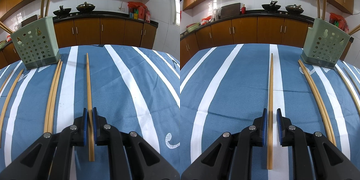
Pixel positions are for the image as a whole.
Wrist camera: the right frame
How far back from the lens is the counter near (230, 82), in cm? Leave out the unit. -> 16.6
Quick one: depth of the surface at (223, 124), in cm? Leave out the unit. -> 11.2
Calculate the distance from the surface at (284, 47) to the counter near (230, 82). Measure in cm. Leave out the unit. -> 23.3
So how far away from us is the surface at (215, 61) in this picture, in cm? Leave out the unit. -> 21.8
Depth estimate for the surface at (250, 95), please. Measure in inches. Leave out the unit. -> 5.9
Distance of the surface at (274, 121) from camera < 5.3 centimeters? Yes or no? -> no
